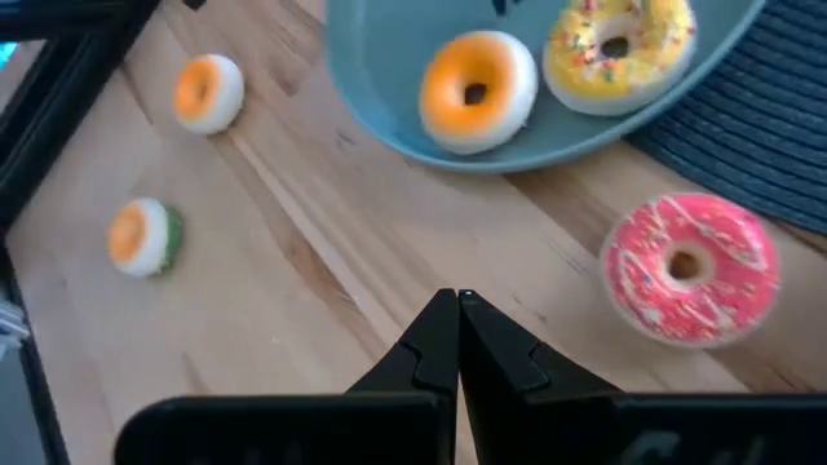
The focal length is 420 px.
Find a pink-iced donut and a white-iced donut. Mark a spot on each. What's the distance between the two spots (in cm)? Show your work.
Pink-iced donut: pixel (688, 256), depth ≈ 12.9 cm
White-iced donut: pixel (211, 79), depth ≈ 24.3 cm
Offset in the image plane ≈ 22.7 cm
Depth offset = 24.3 - 12.9 = 11.4 cm
Straight-line distance = √(offset in the image plane² + depth offset²) = √(22.7² + 11.4²) = 25.4 cm
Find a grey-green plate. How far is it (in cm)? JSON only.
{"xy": [389, 34], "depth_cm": 21.1}
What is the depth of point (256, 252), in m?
0.23
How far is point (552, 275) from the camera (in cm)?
15.9
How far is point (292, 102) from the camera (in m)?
0.24
